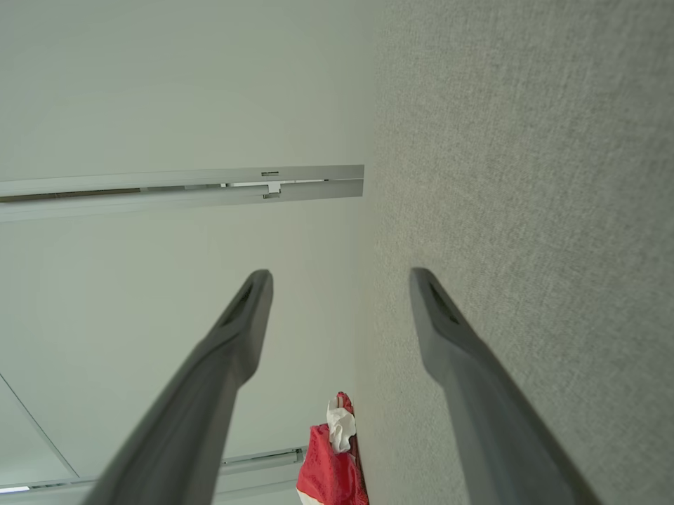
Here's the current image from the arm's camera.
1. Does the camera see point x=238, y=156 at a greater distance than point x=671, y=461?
Yep
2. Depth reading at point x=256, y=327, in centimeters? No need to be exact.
9 centimetres
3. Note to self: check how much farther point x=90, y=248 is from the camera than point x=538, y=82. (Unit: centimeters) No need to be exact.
57 centimetres
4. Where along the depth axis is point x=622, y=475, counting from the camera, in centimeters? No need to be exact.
12 centimetres
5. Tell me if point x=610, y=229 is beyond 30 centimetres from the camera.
Nope
